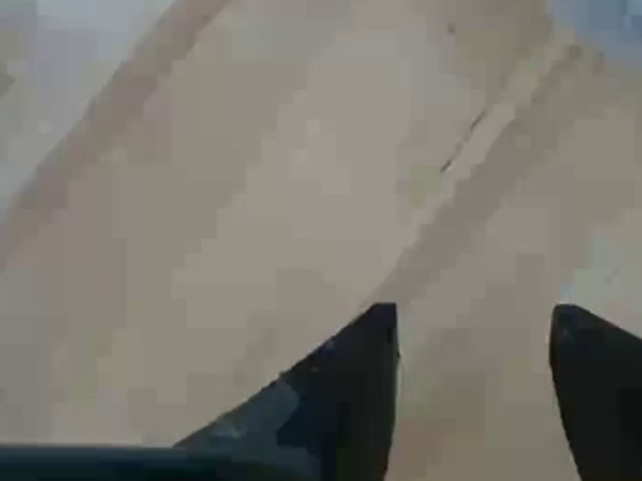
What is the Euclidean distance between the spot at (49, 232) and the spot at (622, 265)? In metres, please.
Approximately 0.158 metres
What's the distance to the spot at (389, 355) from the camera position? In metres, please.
Approximately 0.086 metres
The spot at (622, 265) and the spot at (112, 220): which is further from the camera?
The spot at (112, 220)
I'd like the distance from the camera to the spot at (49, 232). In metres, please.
Approximately 0.186 metres
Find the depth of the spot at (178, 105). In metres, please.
Approximately 0.183 metres
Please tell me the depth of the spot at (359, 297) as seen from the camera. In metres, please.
Approximately 0.155 metres
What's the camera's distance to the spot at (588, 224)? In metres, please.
Approximately 0.141 metres
